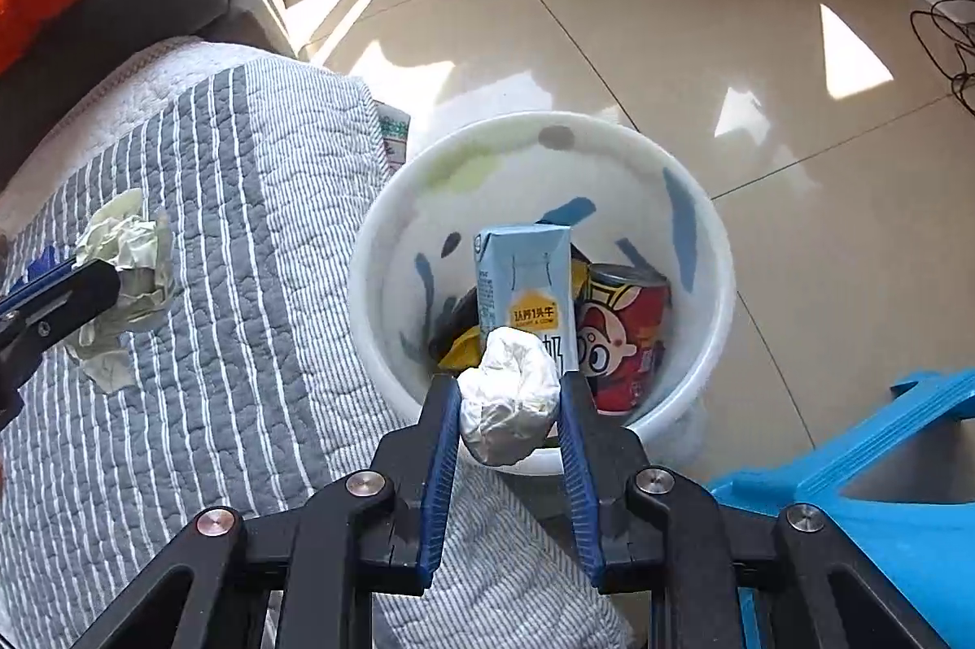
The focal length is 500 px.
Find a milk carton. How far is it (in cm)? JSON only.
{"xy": [522, 263], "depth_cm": 26.7}
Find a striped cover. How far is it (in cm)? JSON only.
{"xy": [251, 407], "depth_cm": 26.8}
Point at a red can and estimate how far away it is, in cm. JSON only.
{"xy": [626, 300], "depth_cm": 28.4}
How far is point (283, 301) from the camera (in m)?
0.288
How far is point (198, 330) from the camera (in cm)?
29.4
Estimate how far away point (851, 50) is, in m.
0.646
